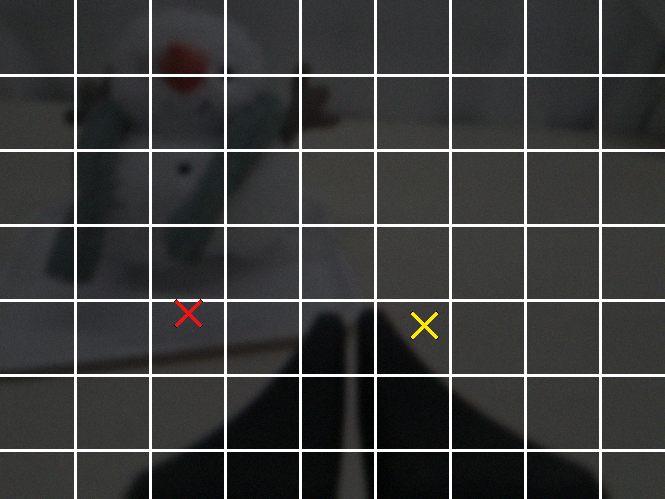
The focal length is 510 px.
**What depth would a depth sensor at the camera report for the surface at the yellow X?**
about 38.8 cm

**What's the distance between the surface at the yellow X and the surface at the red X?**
about 17.6 cm

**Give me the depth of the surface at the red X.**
about 37.8 cm

